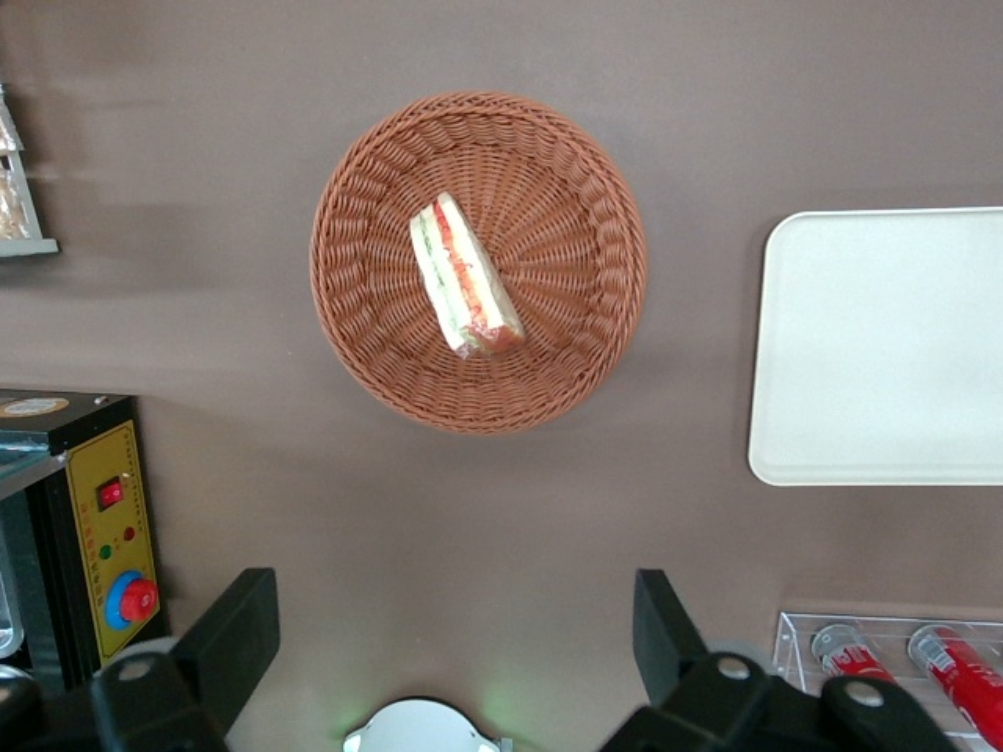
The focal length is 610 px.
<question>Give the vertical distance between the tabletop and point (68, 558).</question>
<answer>4.8in</answer>
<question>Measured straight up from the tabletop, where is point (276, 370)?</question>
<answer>0.0in</answer>
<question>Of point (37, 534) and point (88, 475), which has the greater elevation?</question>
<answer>point (37, 534)</answer>
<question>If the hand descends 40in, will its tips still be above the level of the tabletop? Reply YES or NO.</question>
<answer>NO</answer>
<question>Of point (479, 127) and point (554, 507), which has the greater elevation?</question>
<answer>point (479, 127)</answer>
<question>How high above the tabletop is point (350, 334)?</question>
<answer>1.6in</answer>
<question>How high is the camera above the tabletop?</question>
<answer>23.0in</answer>
